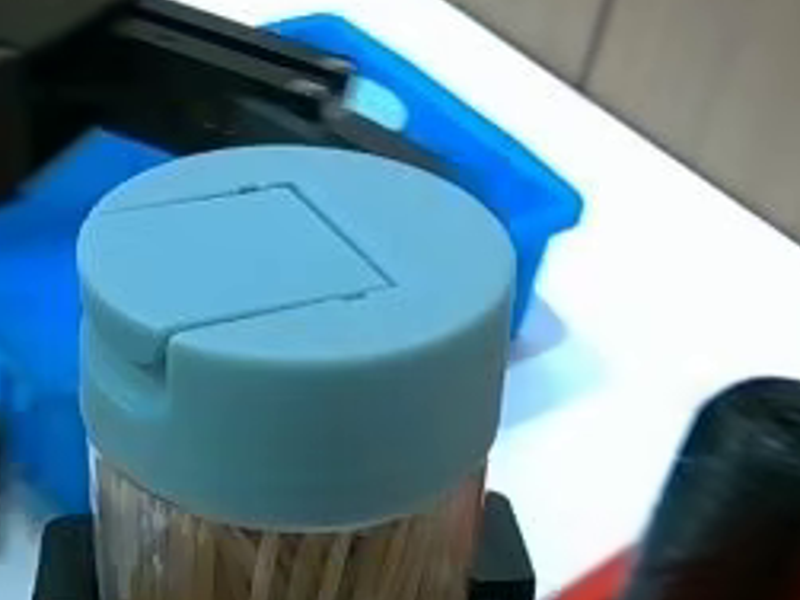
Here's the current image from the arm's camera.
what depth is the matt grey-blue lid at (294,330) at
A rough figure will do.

12 centimetres

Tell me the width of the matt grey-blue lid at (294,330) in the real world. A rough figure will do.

4 centimetres

